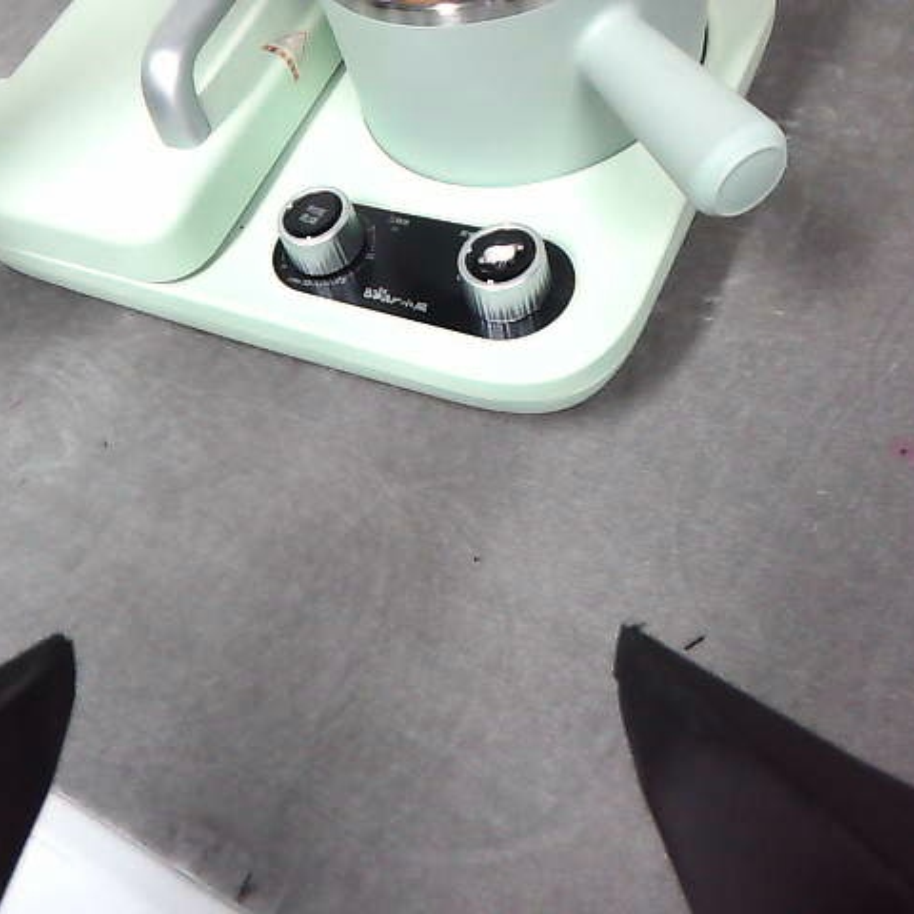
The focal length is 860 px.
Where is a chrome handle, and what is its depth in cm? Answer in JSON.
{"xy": [170, 56], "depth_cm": 36.0}
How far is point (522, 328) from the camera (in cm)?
32.7
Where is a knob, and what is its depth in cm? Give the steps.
Location: (322, 237)
Endpoints: (301, 193), (339, 270)
Apparent span = √((339 - 301)² + (270 - 193)²) = 86 px
True span ≈ 3.8 cm
Distance = focal length × true span / apparent span = 860 × 3.8 / 86 = 38.0 cm
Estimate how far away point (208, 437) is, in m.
0.416
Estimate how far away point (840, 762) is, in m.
0.085
